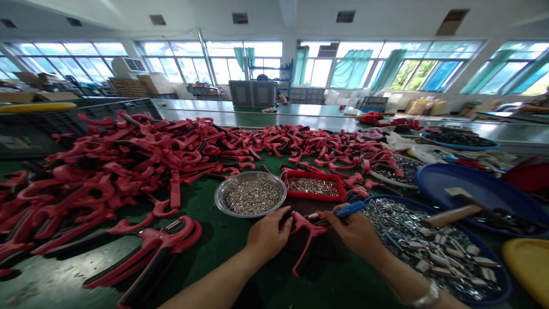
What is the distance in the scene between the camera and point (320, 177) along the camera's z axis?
0.466m

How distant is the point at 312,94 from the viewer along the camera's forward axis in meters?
4.649

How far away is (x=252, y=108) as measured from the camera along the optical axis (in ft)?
6.100

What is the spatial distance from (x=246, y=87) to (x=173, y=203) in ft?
6.086

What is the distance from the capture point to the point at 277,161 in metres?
0.592

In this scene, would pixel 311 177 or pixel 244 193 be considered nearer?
pixel 244 193

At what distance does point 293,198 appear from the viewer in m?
0.370

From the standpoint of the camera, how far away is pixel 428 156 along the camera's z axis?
0.610m

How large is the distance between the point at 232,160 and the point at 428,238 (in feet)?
2.147

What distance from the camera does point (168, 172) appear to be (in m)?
0.444

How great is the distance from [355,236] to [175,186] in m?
0.467

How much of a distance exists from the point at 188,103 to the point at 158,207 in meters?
7.877

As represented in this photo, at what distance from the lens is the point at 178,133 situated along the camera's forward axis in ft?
1.694

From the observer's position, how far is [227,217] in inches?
13.27

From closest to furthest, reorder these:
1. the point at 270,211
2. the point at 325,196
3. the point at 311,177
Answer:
the point at 270,211 < the point at 325,196 < the point at 311,177

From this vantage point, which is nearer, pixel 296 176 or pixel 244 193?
pixel 244 193

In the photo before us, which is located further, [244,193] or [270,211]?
[244,193]

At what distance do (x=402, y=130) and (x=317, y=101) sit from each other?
437.6 centimetres

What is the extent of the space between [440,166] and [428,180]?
12.0cm

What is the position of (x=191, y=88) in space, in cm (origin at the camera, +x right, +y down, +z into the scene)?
(-323.4, -332.4, 494.7)

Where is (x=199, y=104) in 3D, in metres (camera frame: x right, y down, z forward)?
(-3.984, -3.515, 6.752)

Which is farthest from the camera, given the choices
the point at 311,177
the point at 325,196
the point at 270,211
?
the point at 311,177

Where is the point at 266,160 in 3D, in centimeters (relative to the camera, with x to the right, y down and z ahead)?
(-5.3, 2.2, 60.0)
